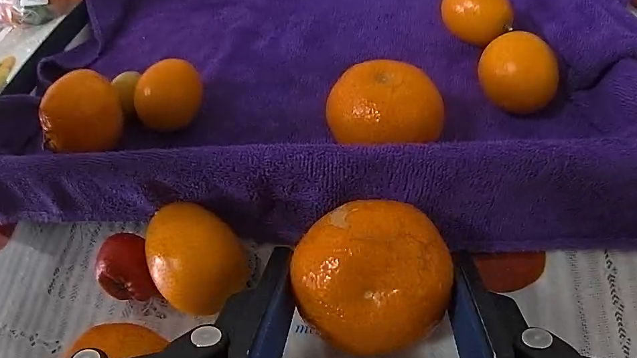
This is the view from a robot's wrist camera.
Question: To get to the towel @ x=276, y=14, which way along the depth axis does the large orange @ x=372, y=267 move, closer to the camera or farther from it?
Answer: Farther

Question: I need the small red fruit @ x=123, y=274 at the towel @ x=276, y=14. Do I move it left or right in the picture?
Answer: Right

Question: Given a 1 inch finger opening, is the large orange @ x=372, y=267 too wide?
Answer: Yes

